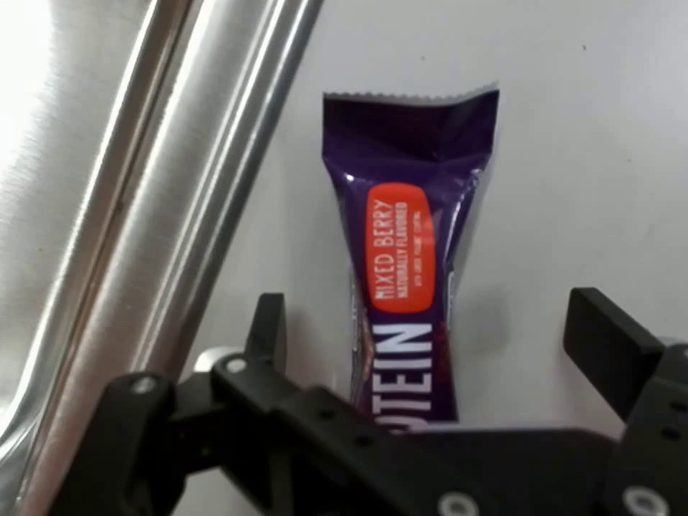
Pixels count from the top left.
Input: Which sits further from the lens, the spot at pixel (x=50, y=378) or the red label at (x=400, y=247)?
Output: the spot at pixel (x=50, y=378)
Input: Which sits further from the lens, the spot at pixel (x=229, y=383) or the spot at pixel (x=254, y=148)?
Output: the spot at pixel (x=254, y=148)
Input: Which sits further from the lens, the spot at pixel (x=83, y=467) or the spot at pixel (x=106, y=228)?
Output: the spot at pixel (x=106, y=228)
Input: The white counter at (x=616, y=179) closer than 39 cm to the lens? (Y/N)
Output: Y
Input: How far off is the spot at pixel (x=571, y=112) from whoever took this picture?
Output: 16.8 cm
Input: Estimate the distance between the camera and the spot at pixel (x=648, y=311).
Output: 18.4 cm
